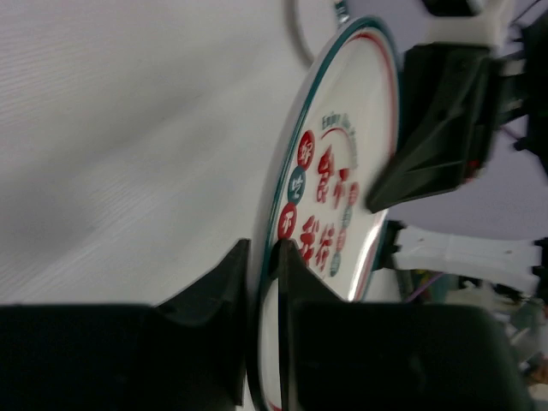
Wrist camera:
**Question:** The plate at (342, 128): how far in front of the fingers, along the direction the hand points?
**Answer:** 71 mm.

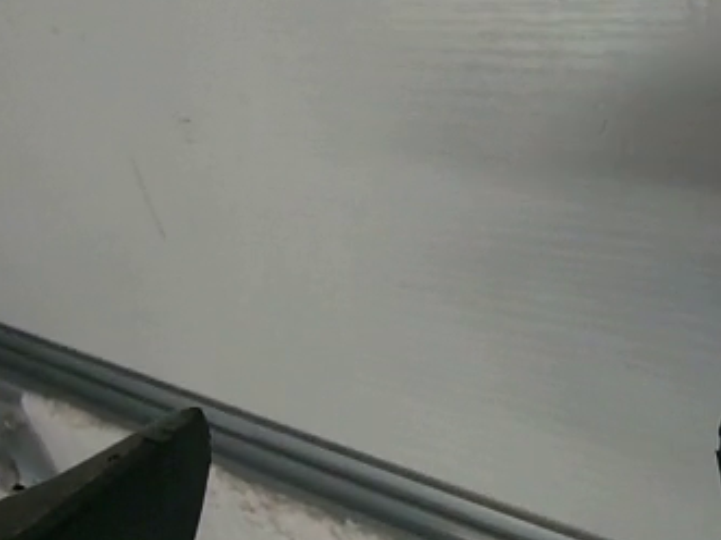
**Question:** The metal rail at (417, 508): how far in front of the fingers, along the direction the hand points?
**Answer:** 56 mm.

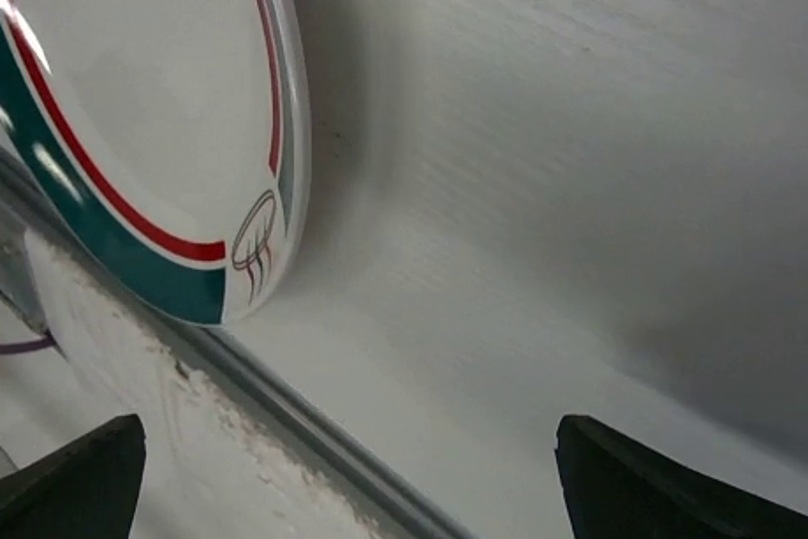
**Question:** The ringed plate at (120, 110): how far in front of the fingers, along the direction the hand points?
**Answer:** 151 mm.

